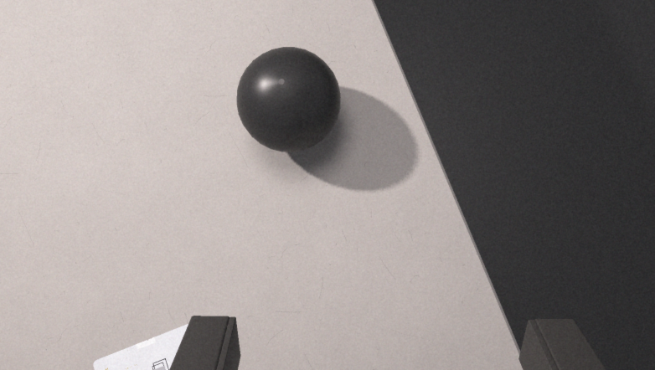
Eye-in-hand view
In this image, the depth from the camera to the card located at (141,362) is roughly 33.8 centimeters.
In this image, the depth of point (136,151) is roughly 36.4 centimeters.
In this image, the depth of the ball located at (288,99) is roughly 29.6 centimeters.
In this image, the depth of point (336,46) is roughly 36.8 centimeters.
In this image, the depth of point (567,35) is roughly 108.9 centimeters.
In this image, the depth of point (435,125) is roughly 107.2 centimeters.
